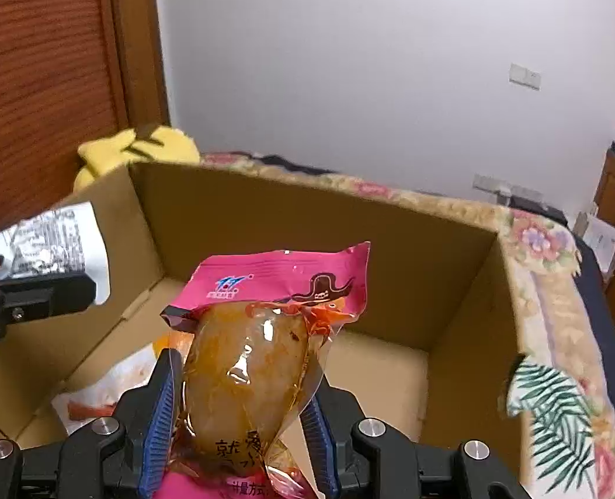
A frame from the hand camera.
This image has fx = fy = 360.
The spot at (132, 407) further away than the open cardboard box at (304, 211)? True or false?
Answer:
False
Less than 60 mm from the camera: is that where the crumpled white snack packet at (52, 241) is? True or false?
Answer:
False
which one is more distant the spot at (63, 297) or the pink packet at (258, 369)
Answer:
The spot at (63, 297)
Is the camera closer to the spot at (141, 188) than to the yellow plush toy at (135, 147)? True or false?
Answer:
True
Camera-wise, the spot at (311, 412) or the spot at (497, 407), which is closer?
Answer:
The spot at (311, 412)
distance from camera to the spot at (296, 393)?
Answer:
96 mm
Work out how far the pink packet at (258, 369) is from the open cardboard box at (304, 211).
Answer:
177 mm
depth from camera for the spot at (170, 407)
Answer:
86 mm
